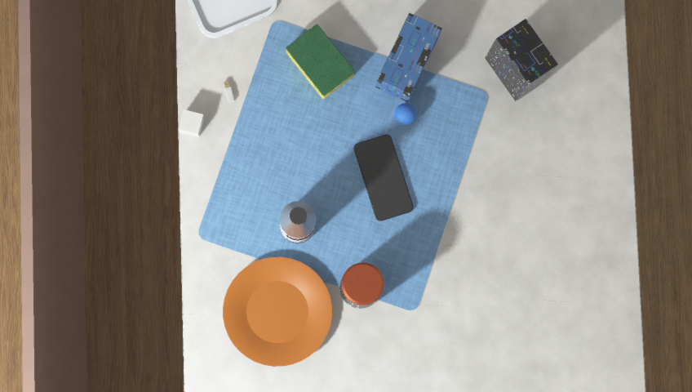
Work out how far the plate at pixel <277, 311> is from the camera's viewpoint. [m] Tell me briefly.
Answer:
The plate at pixel <277, 311> has a depth from the camera of 3.16 m.
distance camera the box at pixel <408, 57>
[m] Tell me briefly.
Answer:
From the lens, the box at pixel <408, 57> is about 3.15 m away.
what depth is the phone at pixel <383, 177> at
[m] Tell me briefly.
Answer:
The phone at pixel <383, 177> sits 3.19 m from the camera.
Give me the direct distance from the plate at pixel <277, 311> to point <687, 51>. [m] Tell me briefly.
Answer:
The actual distance between the plate at pixel <277, 311> and point <687, 51> is close to 1.32 m.
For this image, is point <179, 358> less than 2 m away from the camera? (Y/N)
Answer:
N
